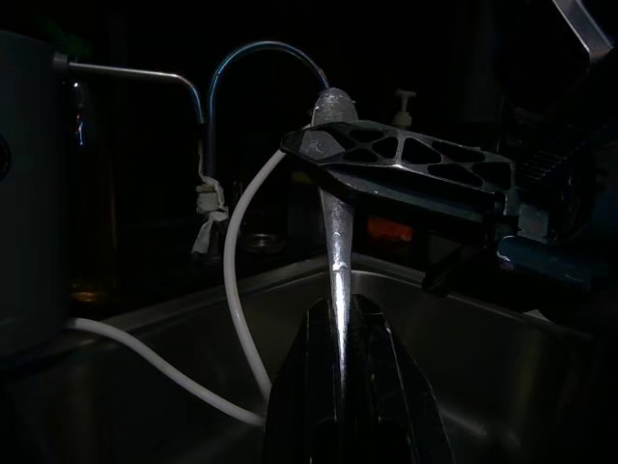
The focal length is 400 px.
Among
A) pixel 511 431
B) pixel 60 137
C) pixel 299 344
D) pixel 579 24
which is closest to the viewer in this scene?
pixel 299 344

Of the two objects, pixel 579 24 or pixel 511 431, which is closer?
pixel 579 24

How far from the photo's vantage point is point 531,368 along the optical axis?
1.612 feet

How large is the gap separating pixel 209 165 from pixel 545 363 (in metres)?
0.49

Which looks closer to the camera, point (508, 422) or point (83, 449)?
point (83, 449)

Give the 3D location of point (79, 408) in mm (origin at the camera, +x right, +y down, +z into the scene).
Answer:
(-206, 158, 348)

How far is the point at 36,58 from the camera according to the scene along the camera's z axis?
11.18 inches

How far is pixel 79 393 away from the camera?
0.35 m

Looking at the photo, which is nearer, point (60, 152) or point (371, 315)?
point (371, 315)

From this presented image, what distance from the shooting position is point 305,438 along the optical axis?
0.210 ft

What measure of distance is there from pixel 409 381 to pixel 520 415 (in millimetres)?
548

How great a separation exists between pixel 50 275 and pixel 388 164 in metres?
0.33

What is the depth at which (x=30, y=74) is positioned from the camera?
28.3cm

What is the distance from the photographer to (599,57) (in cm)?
10.3

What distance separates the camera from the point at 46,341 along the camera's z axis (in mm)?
346

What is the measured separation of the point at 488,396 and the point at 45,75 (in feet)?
2.00

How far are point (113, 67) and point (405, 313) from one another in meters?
0.50

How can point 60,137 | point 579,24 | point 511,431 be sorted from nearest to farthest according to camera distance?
point 579,24, point 60,137, point 511,431

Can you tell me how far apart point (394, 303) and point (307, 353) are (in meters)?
0.56

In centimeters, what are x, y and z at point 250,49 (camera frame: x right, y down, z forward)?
(-7.2, -22.1, 47.1)

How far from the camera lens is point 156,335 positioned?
0.42 m

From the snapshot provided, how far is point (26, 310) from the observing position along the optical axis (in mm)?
319

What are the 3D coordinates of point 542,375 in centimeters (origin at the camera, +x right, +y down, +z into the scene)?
(29.1, 17.9, 48.5)
